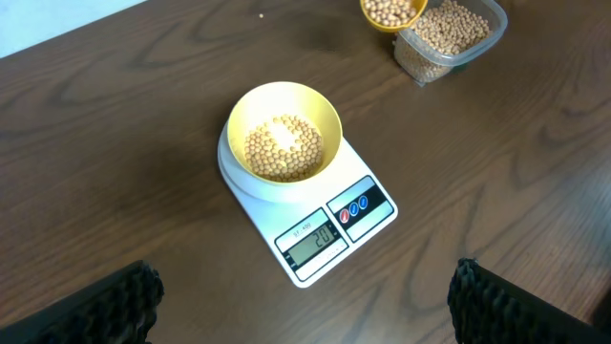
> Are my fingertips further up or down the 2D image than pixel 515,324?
up
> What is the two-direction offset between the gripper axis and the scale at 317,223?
right by 1.1 cm; down by 13.6 cm
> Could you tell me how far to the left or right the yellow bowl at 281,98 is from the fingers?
left by 3.1 cm
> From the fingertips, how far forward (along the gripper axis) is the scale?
~22.1 cm
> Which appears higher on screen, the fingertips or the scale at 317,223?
the scale at 317,223
